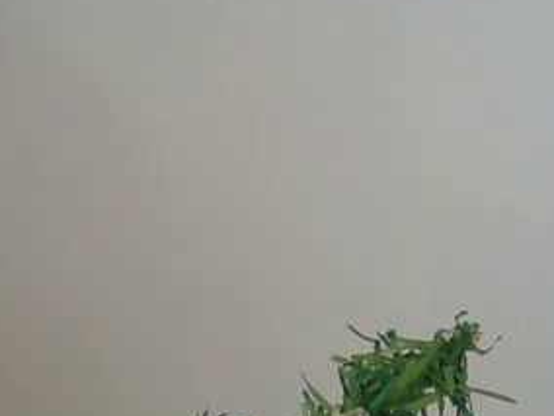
1. What depth does the camera see pixel [20, 217] at? Round it.
Depth: 0.73 m.
2. Need depth of pixel [482, 282] from the camera. Round it.
Maybe 0.53 m.
3. Can you see whether pixel [289, 231] or pixel [14, 49] is farther from the camera?
Pixel [14, 49] is more distant.
4. Estimate how far from the lens pixel [348, 36] is. Round it.
Its depth is about 0.59 m.
5. Say the depth of pixel [490, 319]. Round it.
About 0.53 m from the camera.
